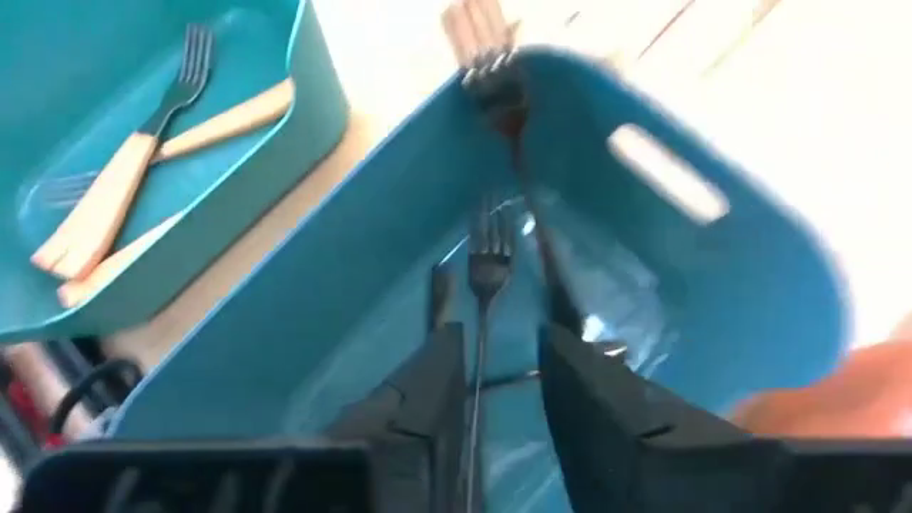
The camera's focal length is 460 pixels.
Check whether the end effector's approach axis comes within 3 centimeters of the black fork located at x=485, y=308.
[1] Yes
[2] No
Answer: 2
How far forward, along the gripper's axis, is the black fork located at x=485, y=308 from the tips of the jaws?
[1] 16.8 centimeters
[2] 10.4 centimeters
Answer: 1
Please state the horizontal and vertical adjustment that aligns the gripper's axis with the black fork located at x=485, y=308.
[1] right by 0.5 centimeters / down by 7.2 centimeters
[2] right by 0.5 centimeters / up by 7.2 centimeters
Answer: 1
